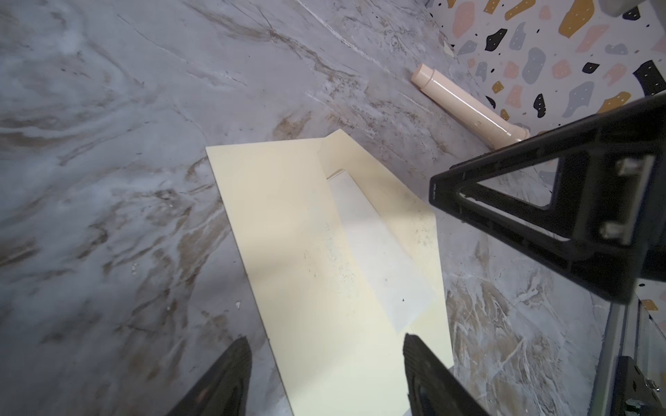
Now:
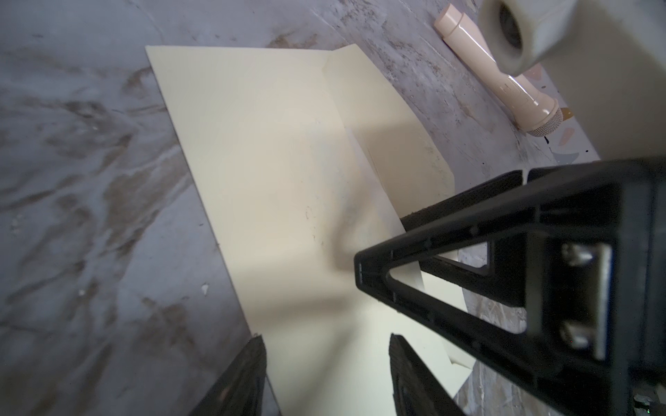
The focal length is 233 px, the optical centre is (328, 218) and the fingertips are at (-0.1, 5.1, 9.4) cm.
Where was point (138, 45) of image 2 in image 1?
[192, 147]
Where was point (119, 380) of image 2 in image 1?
[190, 361]
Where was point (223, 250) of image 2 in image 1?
[249, 278]
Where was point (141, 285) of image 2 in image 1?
[200, 303]
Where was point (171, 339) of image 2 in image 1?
[219, 337]
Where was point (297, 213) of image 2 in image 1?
[297, 254]
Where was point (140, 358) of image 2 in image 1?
[201, 348]
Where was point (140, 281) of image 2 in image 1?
[200, 300]
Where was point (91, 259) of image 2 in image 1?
[172, 287]
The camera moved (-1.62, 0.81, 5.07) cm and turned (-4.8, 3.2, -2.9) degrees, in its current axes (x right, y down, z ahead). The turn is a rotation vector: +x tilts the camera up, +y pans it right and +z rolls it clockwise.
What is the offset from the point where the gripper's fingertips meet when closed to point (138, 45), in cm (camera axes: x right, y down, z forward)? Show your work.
In image 1: (192, 147)
Lens distortion: small
Corrected for the turn = (192, 147) rotated by (4.8, -3.2, 2.9) degrees = (174, 114)
Parallax in y = 114 - 45 = 69 px
Pixels from centre = 114 - 218 = -104 px
Depth = (focal length × move down - pixels from centre × move ahead) / parallax = (233 × 0.81 - (-104) × 5.07) / 69 = (188.73 - (-527.28)) / 69 = 716.01 / 69 = 10.4 cm
Right of the camera ≈ -8.5 cm
Down from the camera ≈ -7.3 cm
Offset = (right, down, depth) - fingertips = (-8.5, -7.3, 10.4) - (-0.1, 5.1, 9.4) = (-8.4, -12.4, 1.0) cm
Is that point where the fingertips would close? no
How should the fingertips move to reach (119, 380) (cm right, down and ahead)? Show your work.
In image 1: (190, 361)
Lens distortion: small
Corrected for the turn = (190, 361) rotated by (4.8, -3.2, 2.9) degrees = (172, 333)
Parallax in x = 172 - 119 = 53 px
Pixels from centre = 172 - 328 = -156 px
Depth = (focal length × move right - pixels from centre × move ahead) / parallax = (233 × (-1.62) - (-156) × 5.07) / 53 = (-377.46 - (-790.92)) / 53 = 413.46 / 53 = 7.8 cm
Right of the camera ≈ -7.1 cm
Down from the camera ≈ 5.0 cm
Offset = (right, down, depth) - fingertips = (-7.1, 5.0, 7.8) - (-0.1, 5.1, 9.4) = (-7.0, -0.1, -1.6) cm
Is that point where the fingertips would close? no
